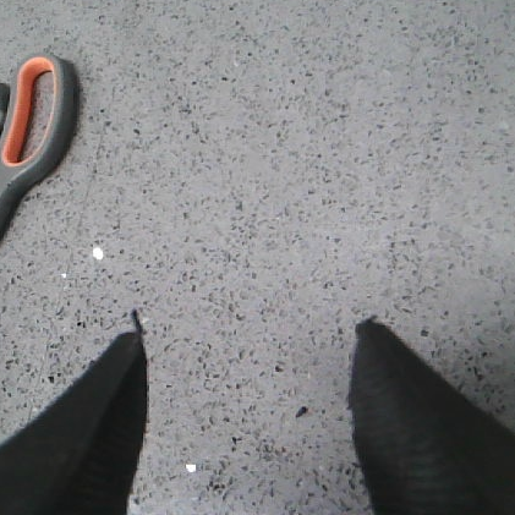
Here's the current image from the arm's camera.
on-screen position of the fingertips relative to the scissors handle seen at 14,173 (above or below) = below
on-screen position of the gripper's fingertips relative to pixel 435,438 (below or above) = above
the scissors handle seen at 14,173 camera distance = 28.9 cm
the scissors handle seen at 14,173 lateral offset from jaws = left by 11.3 cm
